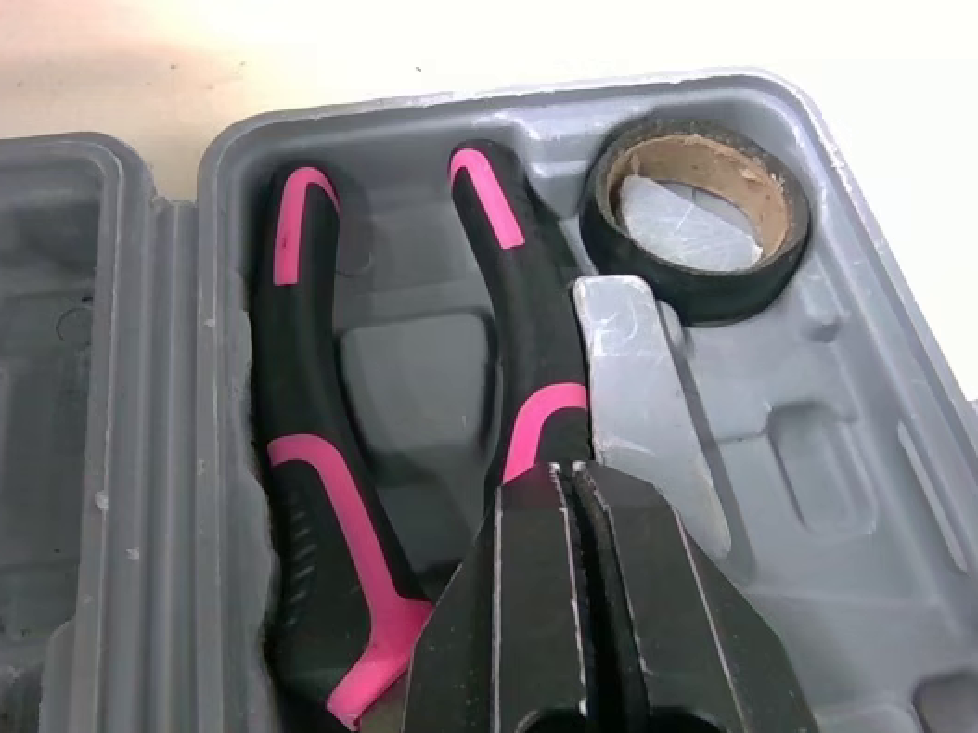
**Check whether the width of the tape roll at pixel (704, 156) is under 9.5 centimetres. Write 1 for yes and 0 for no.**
1

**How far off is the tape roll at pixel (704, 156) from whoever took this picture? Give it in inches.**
~5.5 inches

